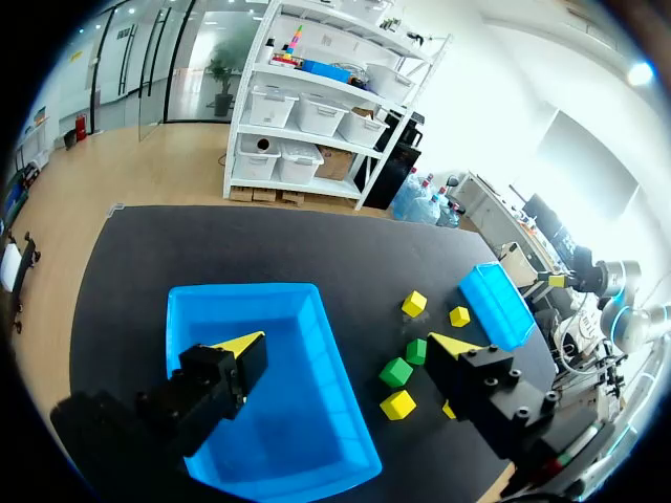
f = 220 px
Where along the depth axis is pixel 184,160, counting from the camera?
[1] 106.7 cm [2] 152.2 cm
2
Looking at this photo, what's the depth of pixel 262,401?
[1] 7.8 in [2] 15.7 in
1
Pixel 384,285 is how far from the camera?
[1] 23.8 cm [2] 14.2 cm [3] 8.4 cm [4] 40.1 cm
4
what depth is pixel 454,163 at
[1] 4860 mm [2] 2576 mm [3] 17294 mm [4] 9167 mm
2
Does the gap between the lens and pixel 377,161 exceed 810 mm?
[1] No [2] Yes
2
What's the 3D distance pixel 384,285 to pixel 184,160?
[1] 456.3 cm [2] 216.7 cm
2
